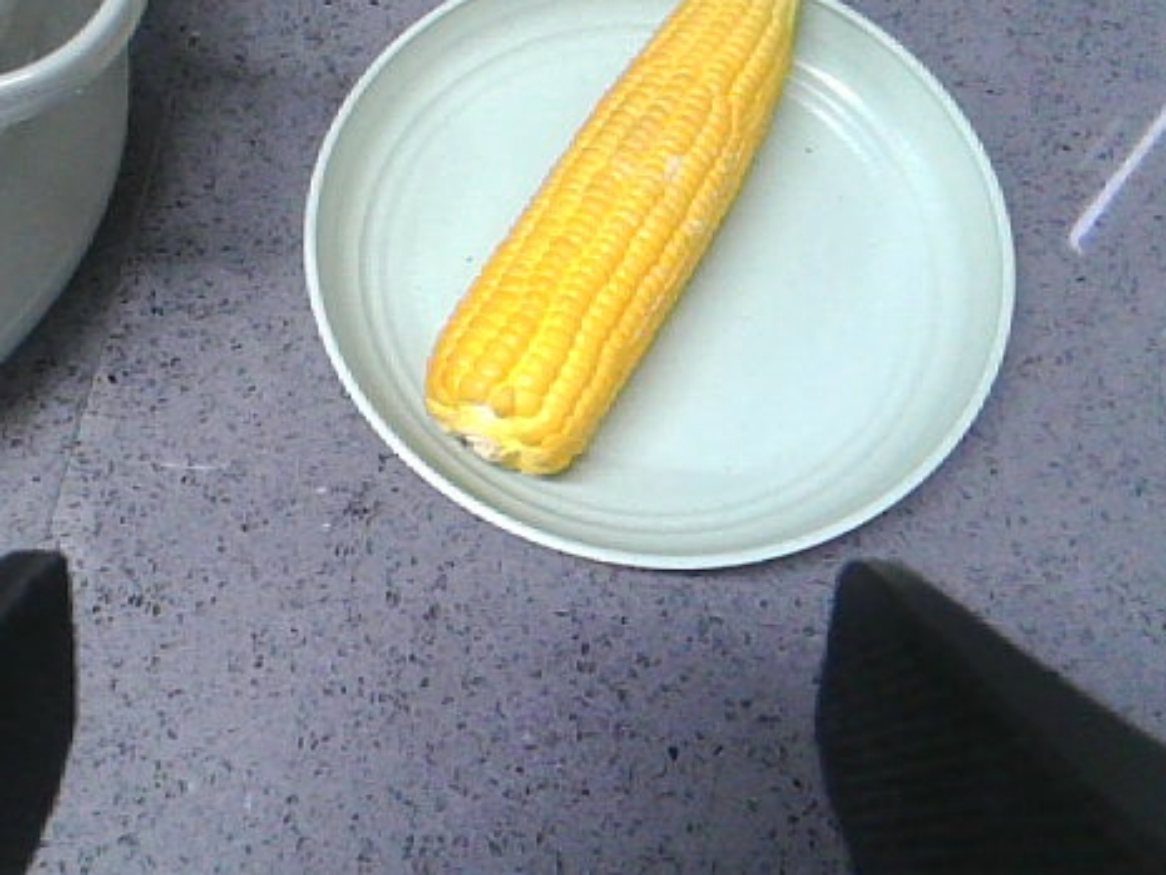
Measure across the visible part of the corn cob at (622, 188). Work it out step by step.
Actual size ≈ 4.5 cm
Opposite edges: (566, 154), (709, 242)
Apparent size = √((709 − 566)² + (242 − 154)²) = 168 px
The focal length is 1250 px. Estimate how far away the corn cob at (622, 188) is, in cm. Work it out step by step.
Distance = focal length × actual size / apparent size = 1250 × 4.5 / 168 = 33.5 cm
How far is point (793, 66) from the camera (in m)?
0.382
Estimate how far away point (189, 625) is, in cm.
33.1
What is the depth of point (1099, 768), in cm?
8.3
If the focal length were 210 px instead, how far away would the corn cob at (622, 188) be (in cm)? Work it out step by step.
Distance = focal length × actual size / apparent size = 210 × 4.5 / 168 = 5.6 cm
